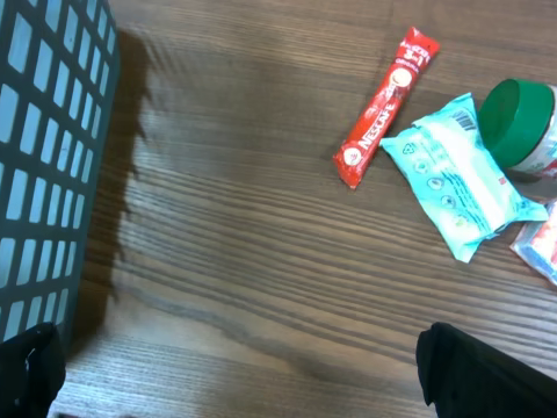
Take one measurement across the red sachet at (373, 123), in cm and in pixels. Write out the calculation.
Physical size ≈ 14.9 cm
Edges: (341, 178), (425, 37)
Size in pixels = √((425 − 341)² + (178 − 37)²) = 164 px
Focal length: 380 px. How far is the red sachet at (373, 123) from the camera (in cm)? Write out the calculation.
Depth = focal length × physical size / size in pixels = 380 × 14.9 / 164 = 34.5 cm
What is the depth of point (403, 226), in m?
0.327
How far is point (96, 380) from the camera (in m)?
0.325
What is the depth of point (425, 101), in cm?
34.0
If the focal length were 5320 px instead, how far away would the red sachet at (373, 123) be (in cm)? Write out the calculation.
Depth = focal length × physical size / size in pixels = 5320 × 14.9 / 164 = 483.3 cm
